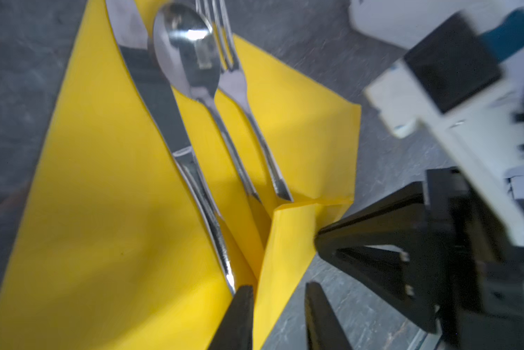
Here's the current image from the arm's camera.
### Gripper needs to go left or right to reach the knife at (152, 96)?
left

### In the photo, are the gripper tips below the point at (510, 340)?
no

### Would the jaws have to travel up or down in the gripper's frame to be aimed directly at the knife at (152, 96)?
up

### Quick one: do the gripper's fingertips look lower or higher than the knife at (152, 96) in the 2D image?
lower

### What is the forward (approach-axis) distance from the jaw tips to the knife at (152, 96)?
6.4 cm

